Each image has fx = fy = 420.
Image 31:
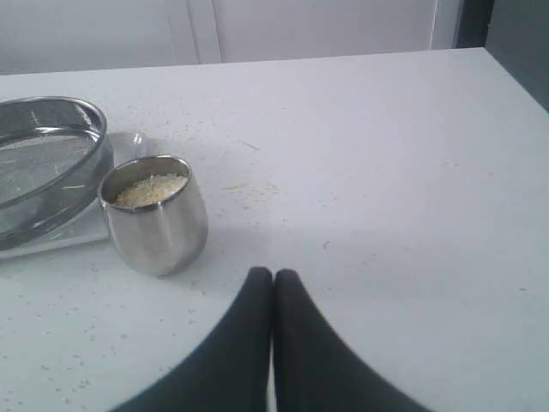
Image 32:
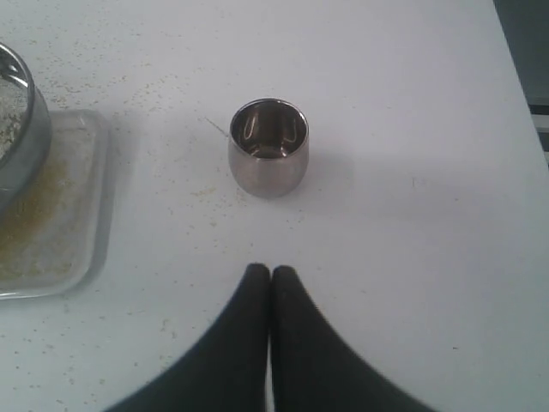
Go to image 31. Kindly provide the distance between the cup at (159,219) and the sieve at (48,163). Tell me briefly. The cup at (159,219) and the sieve at (48,163) sit about 26.3 centimeters from each other.
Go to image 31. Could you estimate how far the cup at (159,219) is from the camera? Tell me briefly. Looking through the camera, the cup at (159,219) is about 29.7 centimeters away.
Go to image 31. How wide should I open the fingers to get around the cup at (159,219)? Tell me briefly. The width of the cup at (159,219) is 7.1 centimeters.
